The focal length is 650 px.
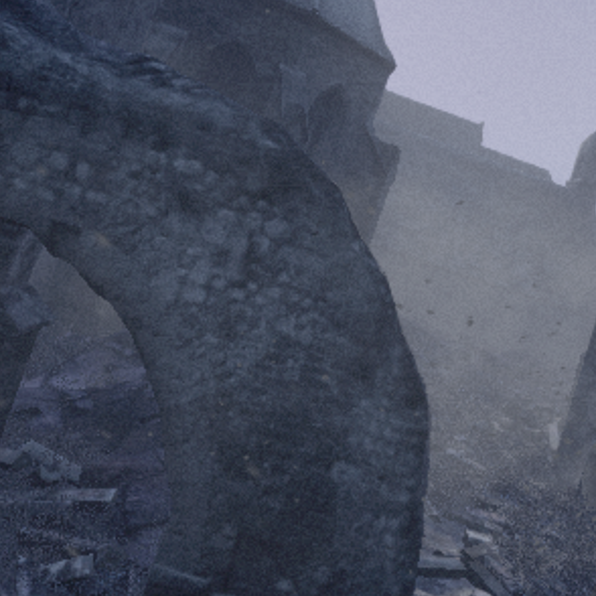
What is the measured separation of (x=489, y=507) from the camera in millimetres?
9663

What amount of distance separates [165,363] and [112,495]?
3.63 metres

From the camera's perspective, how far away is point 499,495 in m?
10.9

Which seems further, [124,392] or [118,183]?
[124,392]

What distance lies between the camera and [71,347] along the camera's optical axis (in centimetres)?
1132

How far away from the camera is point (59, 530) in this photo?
677 cm

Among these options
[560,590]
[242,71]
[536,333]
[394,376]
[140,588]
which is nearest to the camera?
[394,376]

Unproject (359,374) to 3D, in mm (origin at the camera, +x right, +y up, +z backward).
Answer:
(375, -398, -3765)

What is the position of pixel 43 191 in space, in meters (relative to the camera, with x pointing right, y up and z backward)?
(-1.33, 0.62, -3.82)

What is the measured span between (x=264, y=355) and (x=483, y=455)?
985 cm

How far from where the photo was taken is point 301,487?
12.6 feet

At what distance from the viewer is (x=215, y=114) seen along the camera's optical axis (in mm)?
3776

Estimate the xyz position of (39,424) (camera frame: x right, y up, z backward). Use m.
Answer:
(-2.72, -1.27, -8.33)

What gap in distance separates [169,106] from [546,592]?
7.21 m

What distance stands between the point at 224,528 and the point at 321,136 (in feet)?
41.1

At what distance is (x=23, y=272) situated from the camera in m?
5.87

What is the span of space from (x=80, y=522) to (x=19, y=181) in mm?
4024

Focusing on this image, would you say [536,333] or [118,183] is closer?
[118,183]

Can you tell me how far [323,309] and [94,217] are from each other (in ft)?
4.39

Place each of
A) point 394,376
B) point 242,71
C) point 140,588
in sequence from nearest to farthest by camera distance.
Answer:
1. point 394,376
2. point 140,588
3. point 242,71

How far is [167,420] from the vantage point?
12.8ft

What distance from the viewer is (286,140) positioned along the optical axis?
3.81 meters

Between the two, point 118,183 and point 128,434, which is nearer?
point 118,183
